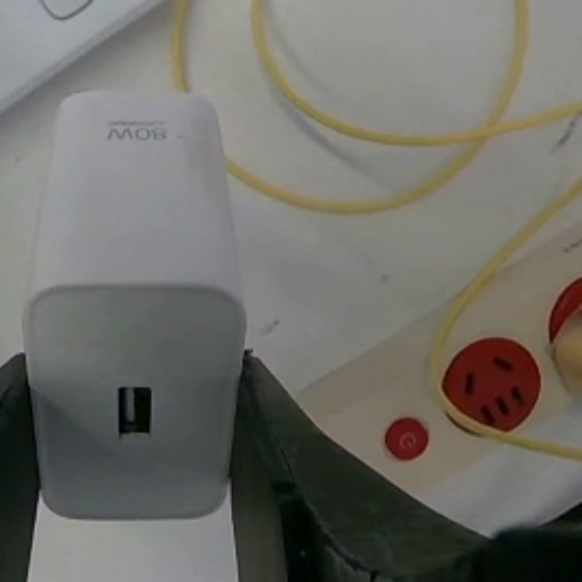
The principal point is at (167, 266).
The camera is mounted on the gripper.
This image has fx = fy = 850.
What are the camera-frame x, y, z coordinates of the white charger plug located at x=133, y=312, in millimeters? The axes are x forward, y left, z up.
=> (120, 5, -7)
